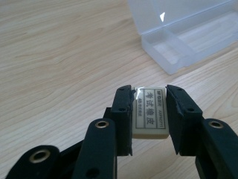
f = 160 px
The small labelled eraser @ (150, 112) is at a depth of 0.10 m.
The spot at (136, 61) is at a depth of 0.23 m.
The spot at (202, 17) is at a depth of 0.27 m.
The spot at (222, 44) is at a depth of 0.22 m.
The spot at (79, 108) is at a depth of 0.19 m.
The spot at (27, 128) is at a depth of 0.18 m.
